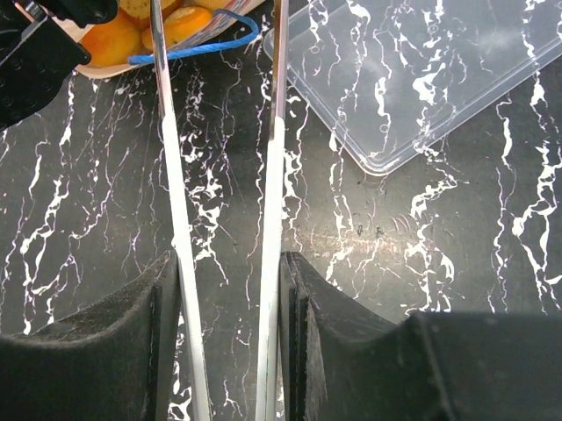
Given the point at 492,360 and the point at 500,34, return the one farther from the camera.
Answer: point at 500,34
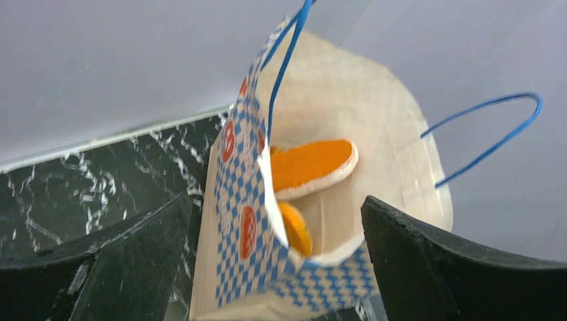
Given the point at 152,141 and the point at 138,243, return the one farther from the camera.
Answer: point at 152,141
